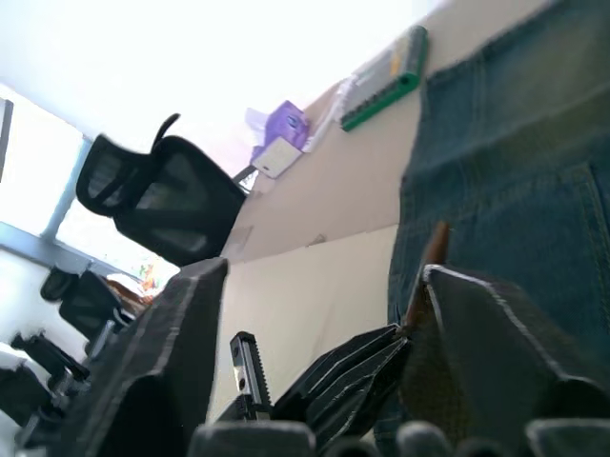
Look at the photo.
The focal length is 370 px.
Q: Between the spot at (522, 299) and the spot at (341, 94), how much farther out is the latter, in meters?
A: 0.614
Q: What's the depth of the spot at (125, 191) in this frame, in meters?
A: 1.088
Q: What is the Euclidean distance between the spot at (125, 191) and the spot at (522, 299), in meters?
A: 1.171
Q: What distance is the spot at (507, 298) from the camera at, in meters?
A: 0.072
